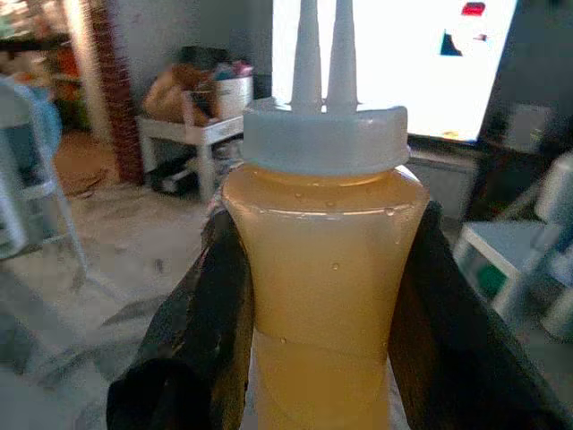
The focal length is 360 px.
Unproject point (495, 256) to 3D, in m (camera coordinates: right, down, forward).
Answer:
(0.626, 0.135, 1.086)

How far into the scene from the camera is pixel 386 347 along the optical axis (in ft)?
0.267

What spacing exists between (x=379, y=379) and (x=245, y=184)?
0.174 ft

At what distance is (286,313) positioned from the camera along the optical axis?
0.246ft

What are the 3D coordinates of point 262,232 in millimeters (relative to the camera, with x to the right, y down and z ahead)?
(-5, 4, 68)

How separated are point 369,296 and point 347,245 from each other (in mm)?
13

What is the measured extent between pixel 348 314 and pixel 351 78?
46 millimetres

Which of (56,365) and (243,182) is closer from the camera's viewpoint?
(243,182)

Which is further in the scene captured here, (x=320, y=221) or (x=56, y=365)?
(x=56, y=365)

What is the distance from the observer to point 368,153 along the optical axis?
6.5 cm

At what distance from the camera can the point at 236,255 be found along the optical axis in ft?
0.229

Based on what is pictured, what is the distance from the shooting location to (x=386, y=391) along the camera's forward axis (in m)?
0.086

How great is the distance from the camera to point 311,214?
0.064 meters

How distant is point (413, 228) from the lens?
0.227ft

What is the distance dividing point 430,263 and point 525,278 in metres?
1.147

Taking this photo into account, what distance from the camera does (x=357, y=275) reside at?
69 millimetres

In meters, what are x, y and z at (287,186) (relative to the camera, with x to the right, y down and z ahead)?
(0.000, -0.005, 0.069)

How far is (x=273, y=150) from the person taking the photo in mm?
66

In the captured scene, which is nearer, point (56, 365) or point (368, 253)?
point (368, 253)
